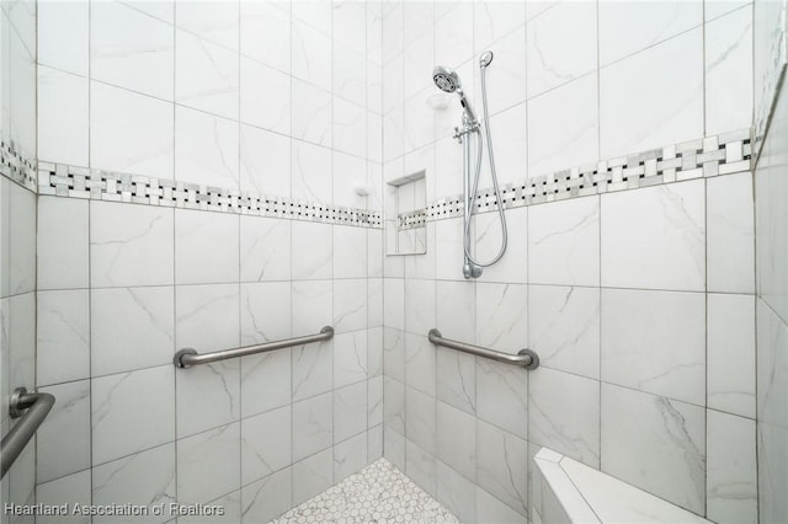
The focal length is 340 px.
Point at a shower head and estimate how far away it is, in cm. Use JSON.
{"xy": [453, 86], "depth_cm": 117.3}
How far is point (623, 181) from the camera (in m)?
0.946
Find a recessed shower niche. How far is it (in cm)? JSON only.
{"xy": [406, 214], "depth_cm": 166.5}
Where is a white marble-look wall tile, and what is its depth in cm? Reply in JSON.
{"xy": [655, 445], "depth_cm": 89.9}
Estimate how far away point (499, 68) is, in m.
1.210
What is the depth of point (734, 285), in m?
0.801
